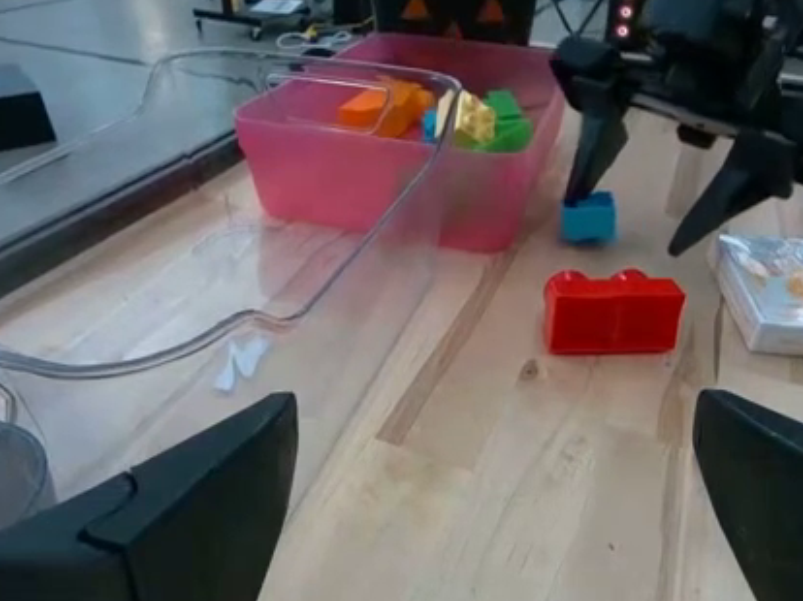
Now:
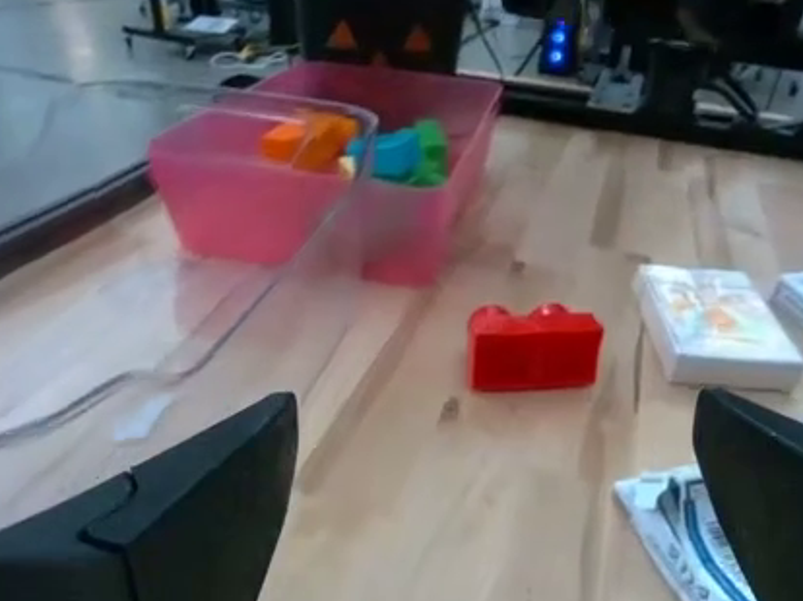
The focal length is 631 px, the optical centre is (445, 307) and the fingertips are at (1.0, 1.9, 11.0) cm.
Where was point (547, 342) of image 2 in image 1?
[626, 306]
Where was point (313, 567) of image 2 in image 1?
[398, 513]
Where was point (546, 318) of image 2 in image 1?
[624, 284]
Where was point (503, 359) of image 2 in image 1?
[582, 323]
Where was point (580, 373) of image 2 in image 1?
[660, 338]
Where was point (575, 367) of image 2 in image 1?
[654, 332]
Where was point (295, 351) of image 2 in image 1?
[377, 312]
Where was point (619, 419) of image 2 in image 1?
[698, 385]
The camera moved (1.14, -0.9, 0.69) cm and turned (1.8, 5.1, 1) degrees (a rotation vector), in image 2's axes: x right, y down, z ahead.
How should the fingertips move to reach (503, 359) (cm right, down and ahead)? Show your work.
Match in image 1: (582, 323)
Lens distortion: small
Corrected for the turn = (582, 323) rotated by (-1.8, -5.1, -1) degrees = (525, 341)
Parallax in x = 525 − 503 = 22 px
Pixels from centre = 525 − 445 = 80 px
Depth = (focal length × move right − pixels from centre × move ahead) ÷ parallax = (631 × 1.14 − 80 × 0.69) ÷ 22 = (719.34 − 55.2) ÷ 22 = 664.14 ÷ 22 = 30.2 cm
Right of the camera = (x − centre x) × depth ÷ focal length = (503 − 445) × 30.2 ÷ 631 = 2.8 cm
Down from the camera = (y − centre y) × depth ÷ focal length = (359 − 307) × 30.2 ÷ 631 = 2.5 cm
From the fingertips = (right, down, depth) − fingertips = (2.8, 2.5, 30.2) − (1.0, 1.9, 11.0) = (1.8, 0.6, 19.2) cm
Is that point where the fingertips would close? no
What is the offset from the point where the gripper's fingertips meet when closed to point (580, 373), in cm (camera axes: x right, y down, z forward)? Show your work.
Match in image 1: (660, 338)
Lens distortion: small
Corrected for the turn = (660, 338) rotated by (-1.8, -5.1, -1) degrees = (600, 354)
Parallax in x = 600 − 580 = 20 px
Pixels from centre = 600 − 445 = 155 px
Depth = (focal length × move right − pixels from centre × move ahead) ÷ parallax = (631 × 1.14 − 155 × 0.69) ÷ 20 = (719.34 − 106.95) ÷ 20 = 612.39 ÷ 20 = 30.6 cm
Right of the camera = (x − centre x) × depth ÷ focal length = (580 − 445) × 30.6 ÷ 631 = 6.5 cm
Down from the camera = (y − centre y) × depth ÷ focal length = (373 − 307) × 30.6 ÷ 631 = 3.2 cm
From the fingertips = (right, down, depth) − fingertips = (6.5, 3.2, 30.6) − (1.0, 1.9, 11.0) = (5.5, 1.3, 19.6) cm
Is that point where the fingertips would close? no
